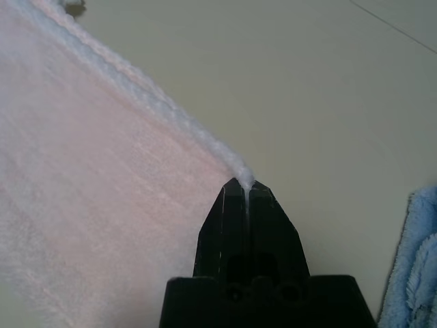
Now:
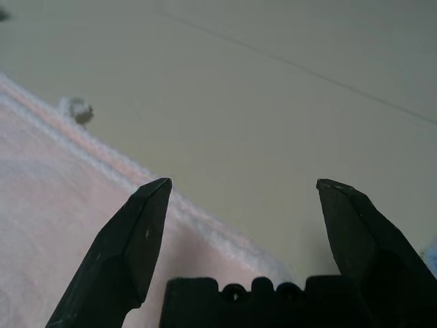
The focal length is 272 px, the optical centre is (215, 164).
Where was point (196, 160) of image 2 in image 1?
[195, 70]
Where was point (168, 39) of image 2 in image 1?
out of view
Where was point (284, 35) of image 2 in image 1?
out of view
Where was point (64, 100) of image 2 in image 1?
out of view
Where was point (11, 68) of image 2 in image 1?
out of view
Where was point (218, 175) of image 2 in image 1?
[215, 88]
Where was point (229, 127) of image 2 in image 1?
[234, 40]
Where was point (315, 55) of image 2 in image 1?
out of view
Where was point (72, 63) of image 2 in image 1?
out of view
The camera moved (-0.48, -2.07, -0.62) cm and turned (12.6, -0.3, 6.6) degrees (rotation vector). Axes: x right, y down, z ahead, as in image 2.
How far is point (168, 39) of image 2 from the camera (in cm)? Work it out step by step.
Same point in image 1: out of view, so can't triangulate
Depth by eye ~ 38.7 cm
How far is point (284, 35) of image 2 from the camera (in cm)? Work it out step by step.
Same point in image 1: out of view, so can't triangulate
Depth by eye ~ 45.0 cm
